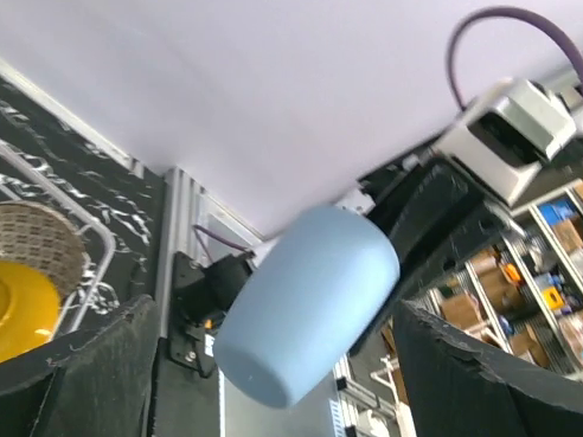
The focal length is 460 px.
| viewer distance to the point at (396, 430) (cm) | 119 |
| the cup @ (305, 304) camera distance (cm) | 23 |
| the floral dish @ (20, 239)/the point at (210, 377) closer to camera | floral dish @ (20, 239) |
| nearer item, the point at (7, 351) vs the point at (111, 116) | point at (7, 351) |
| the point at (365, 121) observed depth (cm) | 89 |
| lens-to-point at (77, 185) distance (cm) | 66 |
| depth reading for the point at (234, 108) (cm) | 83 |
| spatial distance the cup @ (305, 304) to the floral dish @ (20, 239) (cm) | 33 |
